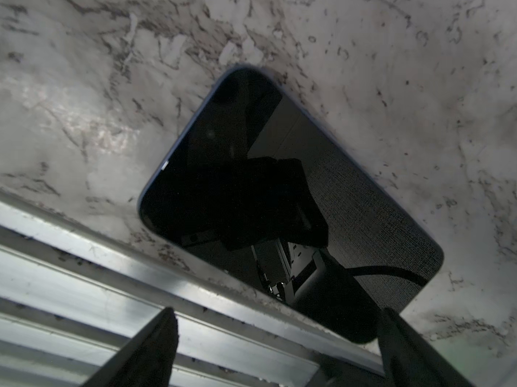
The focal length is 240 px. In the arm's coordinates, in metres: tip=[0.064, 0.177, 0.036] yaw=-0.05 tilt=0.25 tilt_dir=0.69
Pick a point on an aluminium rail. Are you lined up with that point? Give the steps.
Aluminium rail: at (53, 246)
Going straight down, the gripper lands at: (266, 274)
Offset right in the picture ~ -0.087 m
Offset up in the picture ~ 0.024 m
Picture right, in the arm's axes = (cos(yaw), sin(yaw)) = (cos(-0.05), sin(-0.05)) = (0.999, -0.050)
Picture up, in the arm's axes = (-sin(yaw), cos(yaw)) = (0.050, 0.999)
Move = offset right * picture right + offset up * picture up = -0.087 * (0.999, -0.050) + 0.024 * (0.050, 0.999) = (-0.086, 0.028) m
New position = tip + move = (0.064, 0.177) + (-0.086, 0.028) = (-0.022, 0.205) m
Length of the move = sqrt((-0.086)**2 + 0.028**2) = 0.090 m
Lined up (within 0.02 m)? 0.090 >= 0.02, so no
